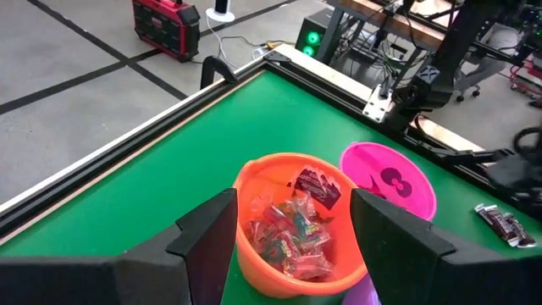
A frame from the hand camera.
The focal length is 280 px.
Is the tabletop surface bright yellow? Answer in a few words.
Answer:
No, it's green.
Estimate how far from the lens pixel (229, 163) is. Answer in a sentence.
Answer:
The depth is 493 millimeters.
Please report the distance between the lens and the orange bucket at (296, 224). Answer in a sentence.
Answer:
I'd estimate 343 millimeters.
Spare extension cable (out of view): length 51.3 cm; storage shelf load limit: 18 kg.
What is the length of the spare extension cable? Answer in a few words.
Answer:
51.3 cm
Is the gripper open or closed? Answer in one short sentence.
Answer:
The gripper is open.
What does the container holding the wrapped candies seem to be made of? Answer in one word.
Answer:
Plastic
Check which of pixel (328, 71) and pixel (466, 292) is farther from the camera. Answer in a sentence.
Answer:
Pixel (328, 71) is the farther one.
